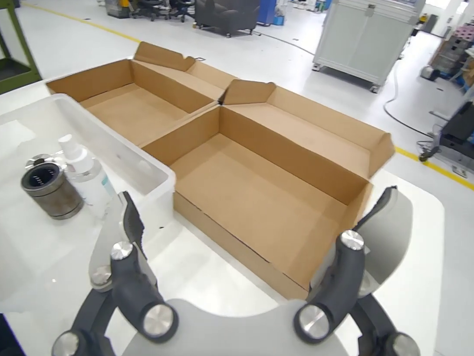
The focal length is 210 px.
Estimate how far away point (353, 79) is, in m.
2.542
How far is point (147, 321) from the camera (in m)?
0.055
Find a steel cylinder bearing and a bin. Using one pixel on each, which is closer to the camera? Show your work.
Steel cylinder bearing: pixel (51, 191), depth ≈ 26.4 cm
Bin: pixel (118, 148), depth ≈ 30.7 cm
Compare the depths: 26.4 < 30.7
Closer to the camera: steel cylinder bearing
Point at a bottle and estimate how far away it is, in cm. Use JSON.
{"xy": [86, 171], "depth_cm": 24.3}
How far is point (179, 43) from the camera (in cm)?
268.2
